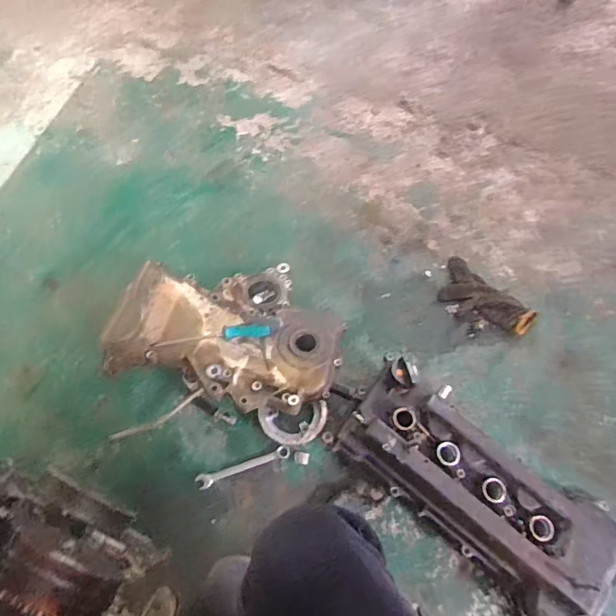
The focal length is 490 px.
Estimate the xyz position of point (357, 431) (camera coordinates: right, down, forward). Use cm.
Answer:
(8.1, 20.5, 81.3)

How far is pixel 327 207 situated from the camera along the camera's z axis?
1.09 metres

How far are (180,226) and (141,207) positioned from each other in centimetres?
10.0

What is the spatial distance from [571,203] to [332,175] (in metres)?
0.53

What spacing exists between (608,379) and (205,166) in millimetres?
949

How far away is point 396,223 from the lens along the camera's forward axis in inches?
43.60

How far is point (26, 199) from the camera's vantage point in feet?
3.45

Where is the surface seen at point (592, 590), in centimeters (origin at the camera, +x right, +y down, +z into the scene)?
(40.3, 40.3, 70.9)

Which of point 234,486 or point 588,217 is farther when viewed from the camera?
point 588,217

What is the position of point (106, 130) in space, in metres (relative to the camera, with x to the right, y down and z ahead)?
(-0.469, -0.411, 1.128)

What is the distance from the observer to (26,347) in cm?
91.0

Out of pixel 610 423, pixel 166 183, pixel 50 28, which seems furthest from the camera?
pixel 50 28

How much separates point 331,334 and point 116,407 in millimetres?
414

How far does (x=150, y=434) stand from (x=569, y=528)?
0.70 metres

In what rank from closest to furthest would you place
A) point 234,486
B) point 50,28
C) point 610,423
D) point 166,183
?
point 234,486
point 610,423
point 166,183
point 50,28

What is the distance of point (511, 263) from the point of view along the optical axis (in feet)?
3.60

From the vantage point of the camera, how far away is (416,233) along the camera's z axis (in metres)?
1.10

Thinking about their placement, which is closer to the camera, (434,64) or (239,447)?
(239,447)

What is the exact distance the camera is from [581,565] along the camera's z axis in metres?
0.75

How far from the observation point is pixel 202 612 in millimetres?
740

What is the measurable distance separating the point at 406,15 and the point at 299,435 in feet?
4.08

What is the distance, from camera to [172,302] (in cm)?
89.4

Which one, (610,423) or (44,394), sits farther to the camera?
(610,423)
